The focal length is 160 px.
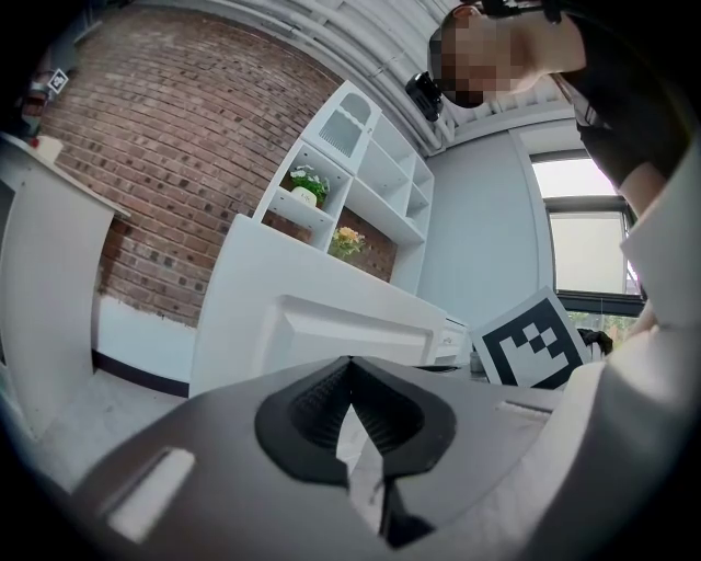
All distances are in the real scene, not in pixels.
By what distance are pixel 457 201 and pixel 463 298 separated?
925 mm

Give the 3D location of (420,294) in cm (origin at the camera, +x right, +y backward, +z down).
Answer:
(59.5, -134.7, 14.9)

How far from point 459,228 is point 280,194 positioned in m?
1.38

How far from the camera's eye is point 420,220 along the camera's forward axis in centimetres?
117.5

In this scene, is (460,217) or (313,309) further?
(460,217)

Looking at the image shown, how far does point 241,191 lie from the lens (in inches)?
26.93

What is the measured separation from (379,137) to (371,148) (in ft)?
1.04

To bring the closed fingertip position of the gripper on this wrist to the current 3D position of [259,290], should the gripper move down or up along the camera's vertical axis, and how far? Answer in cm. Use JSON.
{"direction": "up", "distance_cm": 4.3}

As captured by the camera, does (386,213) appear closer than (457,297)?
Yes

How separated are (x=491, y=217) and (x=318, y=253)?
153.6cm

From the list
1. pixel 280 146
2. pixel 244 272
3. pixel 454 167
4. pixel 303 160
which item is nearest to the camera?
pixel 244 272

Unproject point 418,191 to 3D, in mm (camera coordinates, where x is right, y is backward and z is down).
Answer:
(491, -1060, -614)

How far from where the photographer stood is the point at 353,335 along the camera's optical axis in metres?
0.18

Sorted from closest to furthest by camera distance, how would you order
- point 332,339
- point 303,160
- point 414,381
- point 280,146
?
point 414,381 < point 332,339 < point 303,160 < point 280,146

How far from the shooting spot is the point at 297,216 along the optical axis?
2.285ft

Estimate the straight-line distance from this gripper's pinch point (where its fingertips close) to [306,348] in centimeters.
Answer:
6.0

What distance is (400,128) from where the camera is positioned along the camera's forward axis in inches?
56.14

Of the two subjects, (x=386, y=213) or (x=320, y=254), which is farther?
(x=386, y=213)

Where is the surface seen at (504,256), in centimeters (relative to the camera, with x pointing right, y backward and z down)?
(108.9, -91.7, -14.1)

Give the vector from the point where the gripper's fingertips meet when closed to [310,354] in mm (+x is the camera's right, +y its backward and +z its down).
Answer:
(-46, -36, 20)

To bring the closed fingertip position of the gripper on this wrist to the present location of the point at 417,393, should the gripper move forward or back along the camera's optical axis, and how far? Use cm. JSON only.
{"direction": "back", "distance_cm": 5.7}

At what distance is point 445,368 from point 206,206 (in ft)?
3.23

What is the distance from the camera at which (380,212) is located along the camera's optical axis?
94.3 cm

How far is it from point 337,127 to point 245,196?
562mm

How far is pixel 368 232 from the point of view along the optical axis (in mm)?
1196

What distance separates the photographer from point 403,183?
40.11 inches

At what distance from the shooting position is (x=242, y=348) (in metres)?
0.11
